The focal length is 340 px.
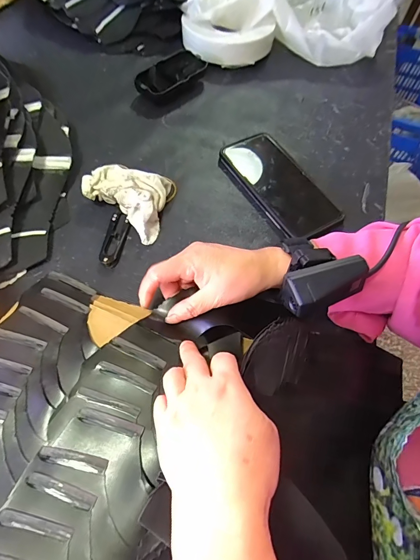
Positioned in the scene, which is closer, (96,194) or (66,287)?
(66,287)

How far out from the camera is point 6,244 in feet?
1.087

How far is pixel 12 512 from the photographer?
22.8 centimetres

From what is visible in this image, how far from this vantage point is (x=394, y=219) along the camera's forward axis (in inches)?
47.44

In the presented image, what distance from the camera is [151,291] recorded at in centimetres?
29.4

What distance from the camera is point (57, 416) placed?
25.7 cm

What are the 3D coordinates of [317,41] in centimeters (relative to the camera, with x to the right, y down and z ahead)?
(16.3, -36.0, 51.0)

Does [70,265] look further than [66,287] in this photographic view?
Yes

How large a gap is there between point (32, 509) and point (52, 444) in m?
0.040

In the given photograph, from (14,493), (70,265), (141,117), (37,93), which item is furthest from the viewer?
(141,117)

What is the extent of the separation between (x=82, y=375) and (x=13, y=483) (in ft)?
0.271

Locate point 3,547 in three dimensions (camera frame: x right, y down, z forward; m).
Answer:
(-0.135, 0.174, 0.220)

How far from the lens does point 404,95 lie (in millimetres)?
1463

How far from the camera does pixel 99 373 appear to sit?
0.900 feet

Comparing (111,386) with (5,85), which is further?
(5,85)

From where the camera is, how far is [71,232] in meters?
0.368

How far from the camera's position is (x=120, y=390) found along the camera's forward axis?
0.270m

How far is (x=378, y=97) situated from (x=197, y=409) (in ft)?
1.767

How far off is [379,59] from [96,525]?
2.303ft

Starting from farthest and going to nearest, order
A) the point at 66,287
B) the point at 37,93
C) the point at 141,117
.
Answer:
the point at 141,117 → the point at 37,93 → the point at 66,287

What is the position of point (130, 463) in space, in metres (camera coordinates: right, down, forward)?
(-0.057, 0.133, 0.243)

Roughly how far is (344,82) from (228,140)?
22.7 centimetres

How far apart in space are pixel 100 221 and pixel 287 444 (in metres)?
0.288
